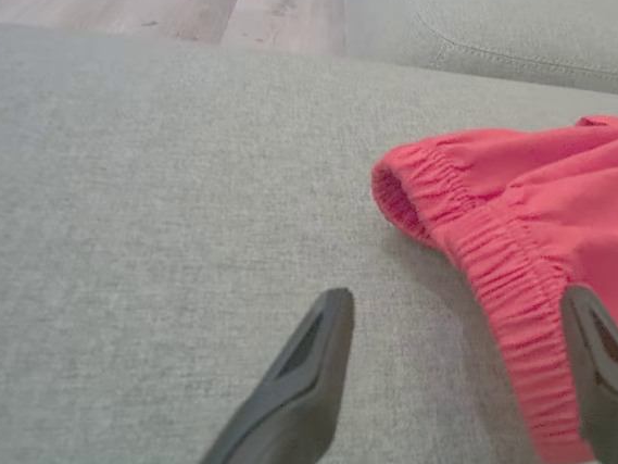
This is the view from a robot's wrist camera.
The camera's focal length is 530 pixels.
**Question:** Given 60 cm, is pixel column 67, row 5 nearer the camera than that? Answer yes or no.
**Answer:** no

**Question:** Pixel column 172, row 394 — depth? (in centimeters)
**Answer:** 14.0 cm

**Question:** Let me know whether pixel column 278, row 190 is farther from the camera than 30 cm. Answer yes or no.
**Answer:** no

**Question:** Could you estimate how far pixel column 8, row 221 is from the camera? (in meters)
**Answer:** 0.188 m

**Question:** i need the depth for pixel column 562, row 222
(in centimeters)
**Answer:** 12.5 cm

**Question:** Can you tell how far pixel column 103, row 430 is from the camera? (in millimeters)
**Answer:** 134 mm

